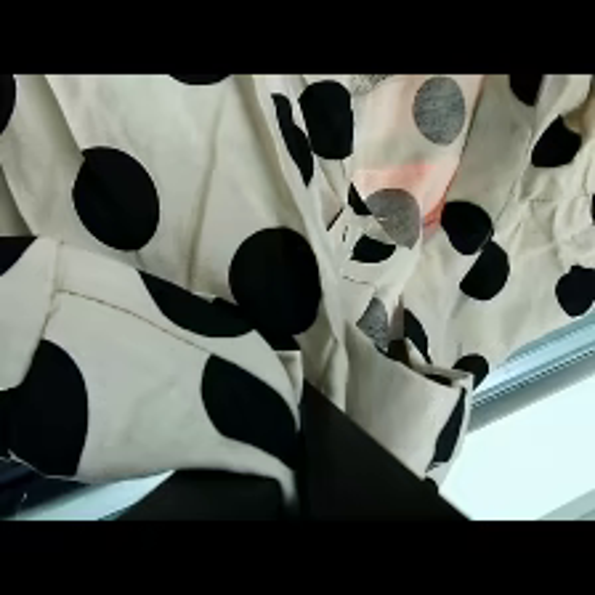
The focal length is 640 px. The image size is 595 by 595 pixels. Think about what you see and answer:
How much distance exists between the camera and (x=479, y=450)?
27.9 centimetres

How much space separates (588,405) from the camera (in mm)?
292

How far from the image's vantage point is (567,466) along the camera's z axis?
29.8cm

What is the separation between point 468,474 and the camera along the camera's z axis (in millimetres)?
279

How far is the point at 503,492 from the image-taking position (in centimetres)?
28.7

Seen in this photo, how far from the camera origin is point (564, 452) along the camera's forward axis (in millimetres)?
296

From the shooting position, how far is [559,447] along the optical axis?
295 mm

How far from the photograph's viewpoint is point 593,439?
0.298 m
